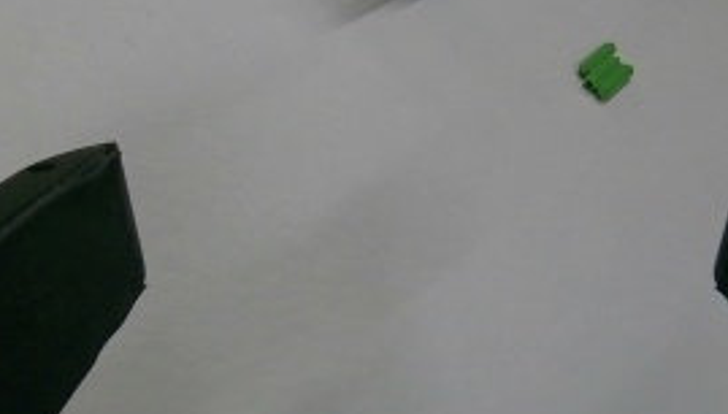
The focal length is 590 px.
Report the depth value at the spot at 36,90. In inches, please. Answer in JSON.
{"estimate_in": 8.9}

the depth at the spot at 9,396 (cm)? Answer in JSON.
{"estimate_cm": 6.5}

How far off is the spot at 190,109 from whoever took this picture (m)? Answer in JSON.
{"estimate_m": 0.232}

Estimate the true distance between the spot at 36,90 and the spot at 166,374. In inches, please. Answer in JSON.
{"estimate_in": 4.8}

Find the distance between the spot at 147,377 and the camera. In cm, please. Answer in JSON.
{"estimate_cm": 18.2}

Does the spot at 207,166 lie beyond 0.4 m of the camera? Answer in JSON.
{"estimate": false}

